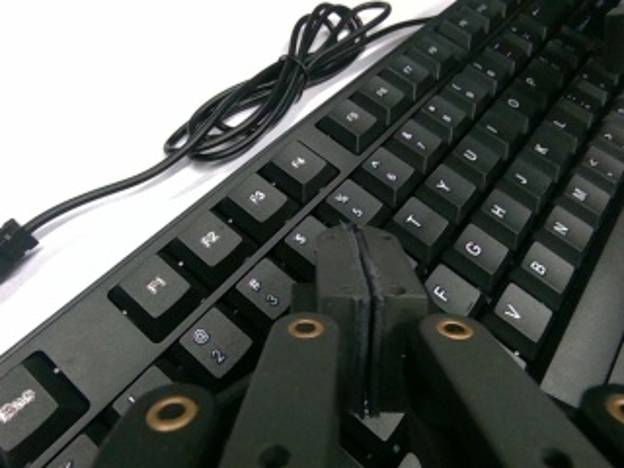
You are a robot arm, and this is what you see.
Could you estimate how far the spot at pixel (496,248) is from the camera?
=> 12.7 cm
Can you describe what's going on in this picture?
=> A black computer keyboard lies at an angle on a white surface, with its black cable bundled in loops beside it. In the foreground, a dark gripper with its two fingers together is positioned over the keys near the left side of the keyboard.
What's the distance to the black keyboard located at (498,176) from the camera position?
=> 14.8 cm
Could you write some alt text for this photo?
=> A black robotic gripper over a black keyboard with a coiled cable on a white surface.
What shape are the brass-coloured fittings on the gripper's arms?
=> They are round rings with a hole in the middle.
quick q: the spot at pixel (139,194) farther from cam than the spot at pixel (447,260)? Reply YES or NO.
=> YES
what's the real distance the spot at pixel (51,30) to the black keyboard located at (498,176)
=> 19.8 cm
